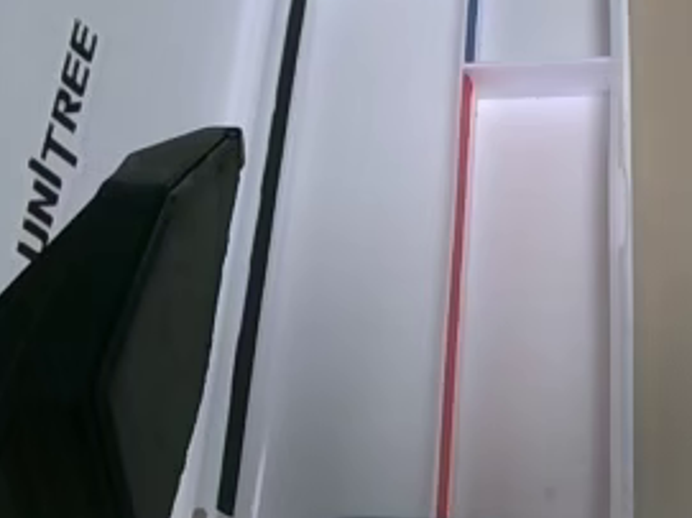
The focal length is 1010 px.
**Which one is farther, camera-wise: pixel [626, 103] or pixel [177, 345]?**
That would be pixel [626, 103].

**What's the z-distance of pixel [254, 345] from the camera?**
23.9 centimeters, roughly.

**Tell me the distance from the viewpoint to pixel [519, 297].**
Roughly 22.8 centimeters.

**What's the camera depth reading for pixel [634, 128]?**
23.6 centimeters, roughly.

